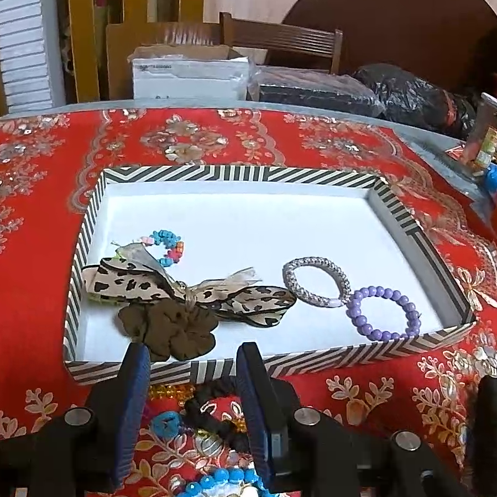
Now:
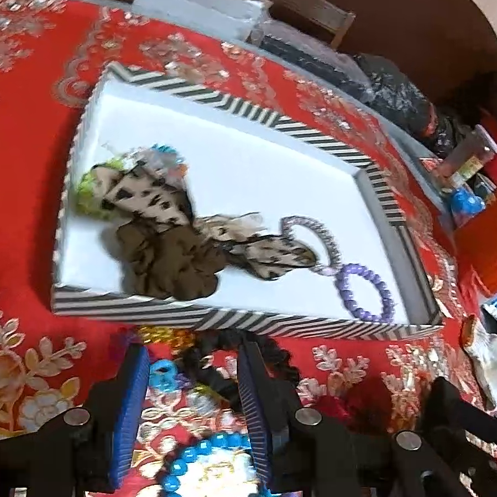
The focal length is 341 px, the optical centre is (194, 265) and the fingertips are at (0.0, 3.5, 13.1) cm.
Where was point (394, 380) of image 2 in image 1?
[430, 392]
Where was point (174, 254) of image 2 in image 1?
[163, 323]
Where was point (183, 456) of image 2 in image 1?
[188, 489]
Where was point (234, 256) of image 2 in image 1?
[226, 313]
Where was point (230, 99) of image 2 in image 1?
[218, 169]
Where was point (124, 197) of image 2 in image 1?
[101, 288]
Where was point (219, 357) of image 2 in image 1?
[222, 404]
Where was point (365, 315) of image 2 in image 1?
[383, 335]
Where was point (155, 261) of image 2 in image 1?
[147, 332]
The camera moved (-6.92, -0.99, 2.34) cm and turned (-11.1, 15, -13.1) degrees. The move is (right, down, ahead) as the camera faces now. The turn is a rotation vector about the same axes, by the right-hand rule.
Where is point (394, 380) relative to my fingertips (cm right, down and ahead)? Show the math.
Same point in image 1: (430, 392)
Lens distortion: large, but it mostly cancels out here
Corrected for the turn = (430, 392) rotated by (11.1, -15, 13.1) degrees = (287, 343)
Disparity in x = 287 - 394 = -107 px
Pixels from centre = 287 - 194 = 93 px
Depth = (focal length * move right - pixels from centre * move ahead) / disparity = (341 * (-6.92) - 93 * 2.34) / (-107) = (-2359.72 - 217.62) / (-107) = -2577.34 / (-107) = 24.1 cm
Right of the camera ~ 16.9 cm
Down from the camera ~ 9.7 cm
Offset = (right, down, depth) - fingertips = (16.9, 9.7, 24.1) - (0.0, 3.5, 13.1) = (16.9, 6.2, 11.0) cm
Between the fingers? no
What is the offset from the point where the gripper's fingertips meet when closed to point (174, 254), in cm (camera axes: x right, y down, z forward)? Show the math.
Same point in image 1: (163, 323)
Lens distortion: small
Corrected for the turn = (163, 323) rotated by (11.1, -15, 13.1) degrees = (64, 239)
Disparity in x = 64 - 174 = -110 px
Pixels from centre = 64 - 194 = -130 px
Depth = (focal length * move right - pixels from centre * move ahead) / disparity = (341 * (-6.92) - (-130) * 2.34) / (-110) = (-2359.72 - (-304.2)) / (-110) = -2055.52 / (-110) = 18.7 cm
Right of the camera = (x - centre x) * depth / focal length = (174 - 194) * 18.7 / 341 = -1.1 cm
Down from the camera = (y - centre y) * depth / focal length = (254 - 265) * 18.7 / 341 = -0.6 cm
Offset = (right, down, depth) - fingertips = (-1.1, -0.6, 18.7) - (0.0, 3.5, 13.1) = (-1.1, -4.1, 5.6) cm
Between the fingers? no
